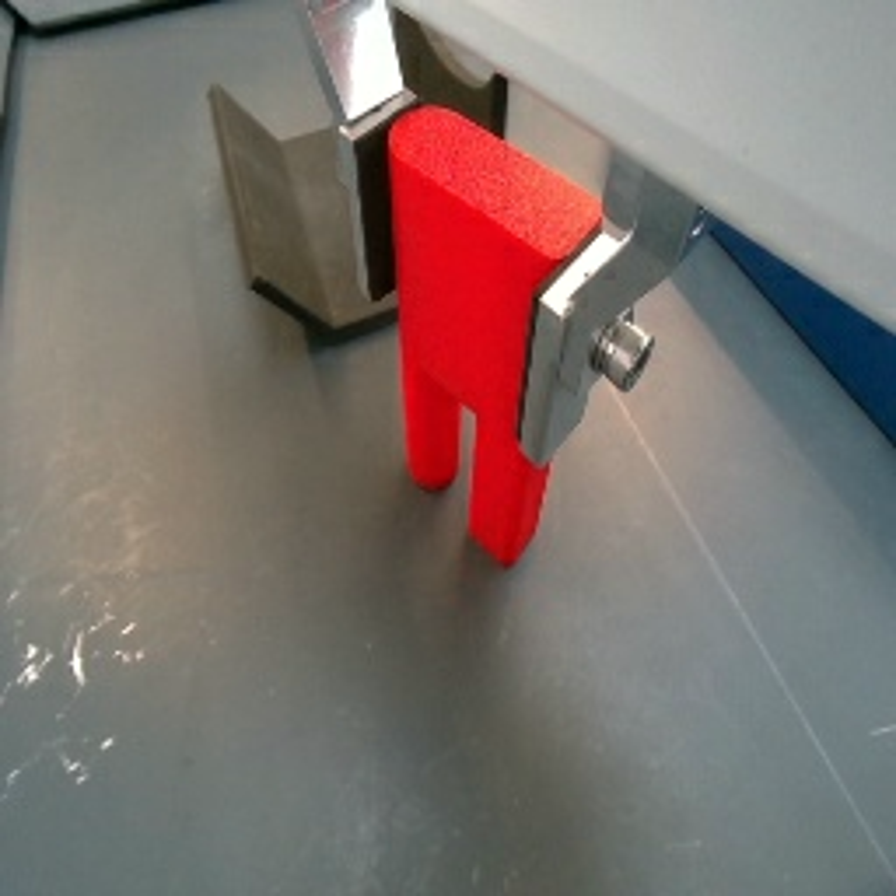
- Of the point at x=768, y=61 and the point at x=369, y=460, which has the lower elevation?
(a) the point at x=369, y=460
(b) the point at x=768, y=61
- (a) the point at x=369, y=460
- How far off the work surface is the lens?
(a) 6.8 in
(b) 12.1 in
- (a) 6.8 in
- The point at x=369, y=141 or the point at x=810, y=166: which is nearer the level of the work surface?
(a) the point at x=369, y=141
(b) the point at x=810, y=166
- (a) the point at x=369, y=141
